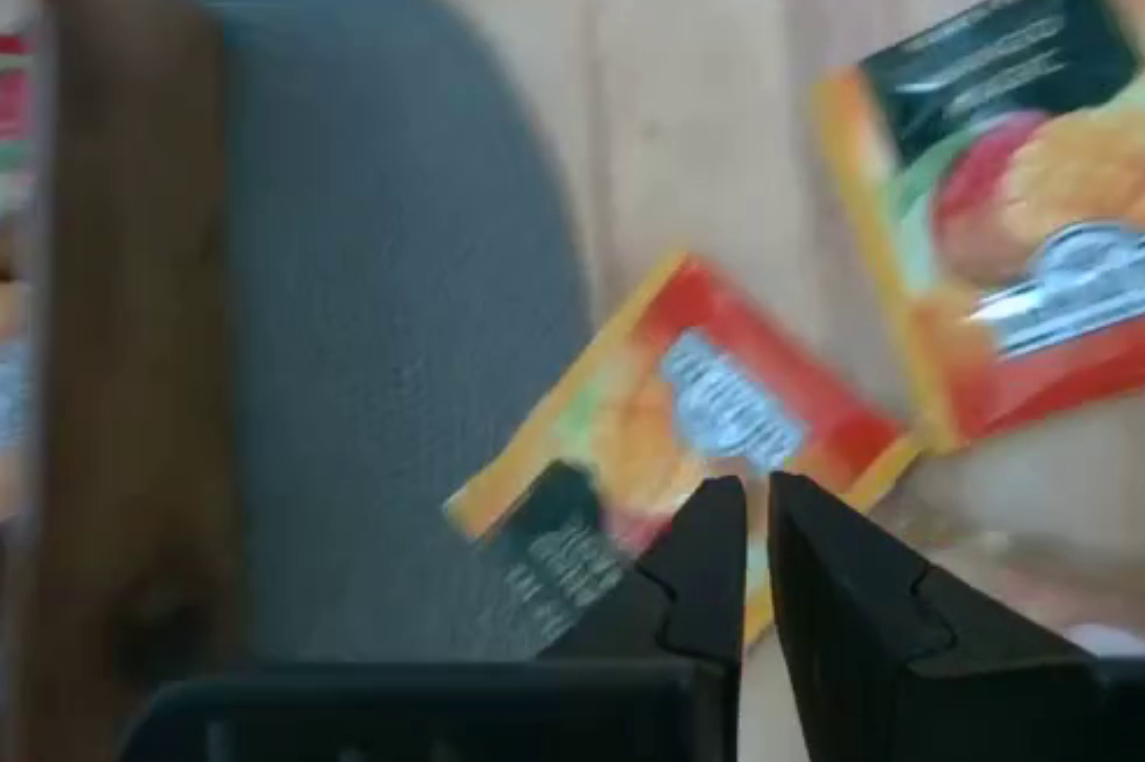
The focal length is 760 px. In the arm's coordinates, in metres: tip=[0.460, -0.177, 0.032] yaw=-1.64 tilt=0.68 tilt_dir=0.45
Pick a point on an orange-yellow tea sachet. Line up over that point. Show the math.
Orange-yellow tea sachet: pixel (672, 460)
Where the gripper would land: (798, 501)
Offset right in the picture ≈ -0.025 m
Offset up in the picture ≈ 0.008 m
Picture right, in the arm's axes = (cos(yaw), sin(yaw)) = (cos(-1.64), sin(-1.64)) = (-0.069, -0.998)
Picture up, in the arm's axes = (-sin(yaw), cos(yaw)) = (0.998, -0.069)
Move = offset right × picture right + offset up × picture up = -0.025 × (-0.069, -0.998) + 0.008 × (0.998, -0.069) = (0.010, 0.024) m
Target = tip + move = (0.460, -0.177) + (0.010, 0.024) = (0.470, -0.153) m
Distance to move = √(0.010² + 0.024²) = 0.026 m
Lined up to begin with (within 0.02 m)? 0.026 ≥ 0.02, so no
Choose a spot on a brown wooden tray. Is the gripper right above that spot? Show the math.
Brown wooden tray: pixel (138, 332)
Where the gripper would land: (798, 501)
Offset right in the picture ≈ -0.169 m
Offset up in the picture ≈ 0.046 m
Picture right, in the arm's axes = (cos(yaw), sin(yaw)) = (cos(-1.64), sin(-1.64)) = (-0.069, -0.998)
Picture up, in the arm's axes = (-sin(yaw), cos(yaw)) = (0.998, -0.069)
Move = offset right × picture right + offset up × picture up = -0.169 × (-0.069, -0.998) + 0.046 × (0.998, -0.069) = (0.058, 0.165) m
Target = tip + move = (0.460, -0.177) + (0.058, 0.165) = (0.518, -0.012) m
Distance to move = √(0.058² + 0.165²) = 0.175 m
Lined up (within 0.02 m)? 0.175 ≥ 0.02, so no
